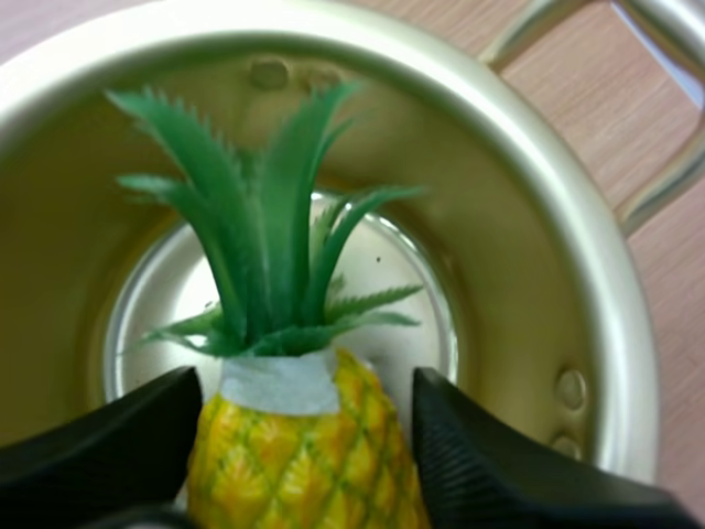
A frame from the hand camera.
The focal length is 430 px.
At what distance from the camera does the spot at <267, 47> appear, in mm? about 97 mm
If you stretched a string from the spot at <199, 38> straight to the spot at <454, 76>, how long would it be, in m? about 0.057 m
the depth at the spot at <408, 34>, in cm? about 9.4 cm
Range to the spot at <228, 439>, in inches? about 3.5 in
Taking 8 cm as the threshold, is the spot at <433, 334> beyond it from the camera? yes
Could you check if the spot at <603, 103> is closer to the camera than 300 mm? yes
